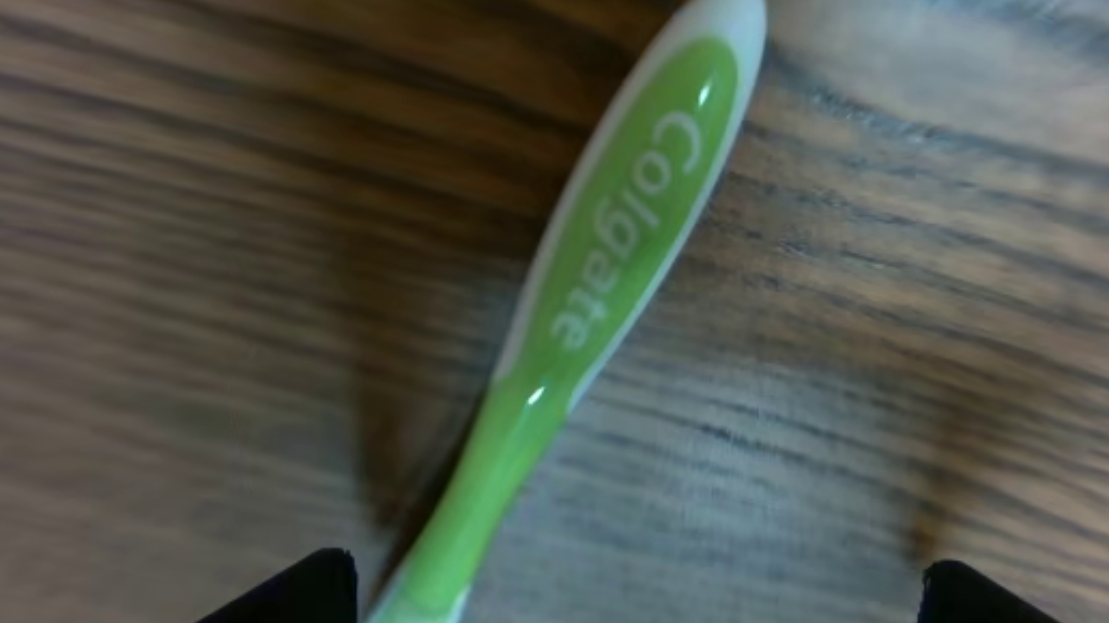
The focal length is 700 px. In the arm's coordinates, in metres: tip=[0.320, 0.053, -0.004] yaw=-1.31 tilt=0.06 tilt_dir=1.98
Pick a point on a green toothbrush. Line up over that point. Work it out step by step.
Green toothbrush: at (647, 170)
Going straight down, the gripper lands at: (639, 544)
Offset right in the image ≈ 0.001 m
Offset up in the image ≈ 0.057 m
Image right, in the arm's axes = (cos(yaw), sin(yaw)) = (cos(-1.31), sin(-1.31)) = (0.258, -0.966)
Image up, in the arm's axes = (-sin(yaw), cos(yaw)) = (0.966, 0.258)
Move = offset right × image right + offset up × image up = 0.001 × (0.258, -0.966) + 0.057 × (0.966, 0.258) = (0.055, 0.014) m
New position = tip + move = (0.320, 0.053) + (0.055, 0.014) = (0.375, 0.067) m
Length of the move = √(0.055² + 0.014²) = 0.057 m
Lined up already (within 0.02 m)? 0.057 ≥ 0.02, so no
